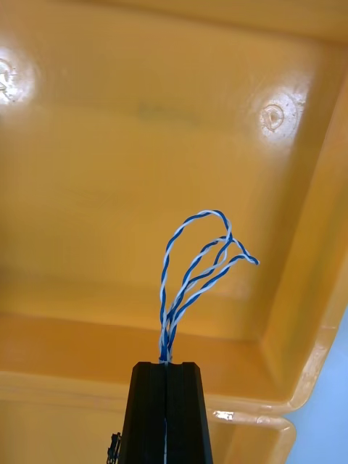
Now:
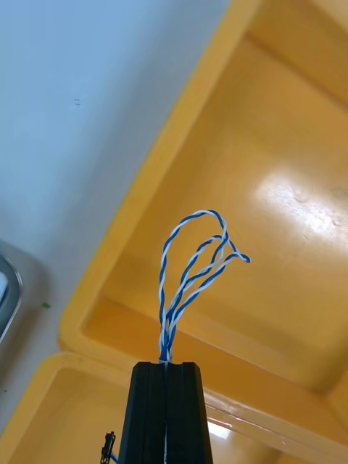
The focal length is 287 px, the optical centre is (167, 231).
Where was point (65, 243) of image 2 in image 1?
out of view
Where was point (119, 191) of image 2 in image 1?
out of view
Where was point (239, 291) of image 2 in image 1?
[96, 263]
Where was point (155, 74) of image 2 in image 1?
out of view
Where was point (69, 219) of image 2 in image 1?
out of view
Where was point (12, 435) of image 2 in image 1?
out of view
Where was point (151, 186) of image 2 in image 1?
out of view
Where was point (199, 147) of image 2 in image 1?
out of view
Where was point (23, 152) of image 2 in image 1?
out of view
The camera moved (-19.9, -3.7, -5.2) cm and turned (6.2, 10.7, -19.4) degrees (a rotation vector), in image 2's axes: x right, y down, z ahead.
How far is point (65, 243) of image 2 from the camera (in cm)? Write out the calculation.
Same point in image 1: out of view, so can't triangulate
Depth by eye ≈ 26.7 cm
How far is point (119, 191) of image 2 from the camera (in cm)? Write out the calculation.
Same point in image 1: out of view, so can't triangulate
Depth by eye ≈ 26.0 cm
